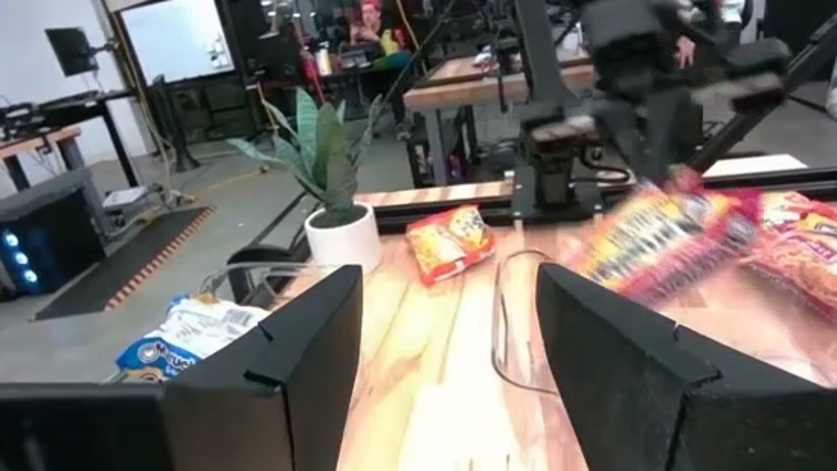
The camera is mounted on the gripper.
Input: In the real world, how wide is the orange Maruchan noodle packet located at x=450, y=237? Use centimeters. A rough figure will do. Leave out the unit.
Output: 11
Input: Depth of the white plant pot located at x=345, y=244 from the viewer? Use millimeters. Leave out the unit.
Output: 666
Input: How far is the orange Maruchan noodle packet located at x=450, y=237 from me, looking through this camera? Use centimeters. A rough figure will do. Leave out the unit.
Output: 67
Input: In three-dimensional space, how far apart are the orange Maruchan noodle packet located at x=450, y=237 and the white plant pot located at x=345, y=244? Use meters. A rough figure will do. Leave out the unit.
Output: 0.14
